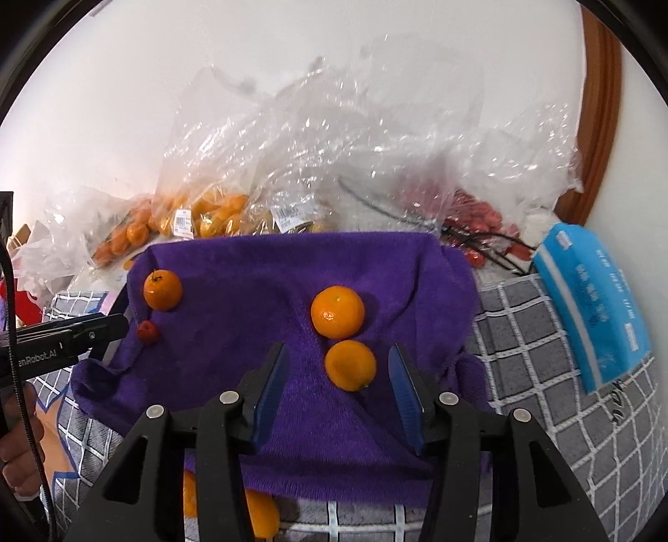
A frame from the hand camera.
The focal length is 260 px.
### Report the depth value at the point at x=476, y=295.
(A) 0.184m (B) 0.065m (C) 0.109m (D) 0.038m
A

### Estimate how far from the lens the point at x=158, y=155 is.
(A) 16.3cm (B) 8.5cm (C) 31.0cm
C

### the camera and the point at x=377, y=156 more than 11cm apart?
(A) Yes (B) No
A

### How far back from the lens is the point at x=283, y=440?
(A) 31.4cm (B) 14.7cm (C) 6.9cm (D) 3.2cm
B

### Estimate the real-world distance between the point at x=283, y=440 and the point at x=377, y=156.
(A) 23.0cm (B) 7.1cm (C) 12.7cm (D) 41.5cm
A

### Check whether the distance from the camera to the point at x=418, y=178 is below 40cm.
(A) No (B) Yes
B

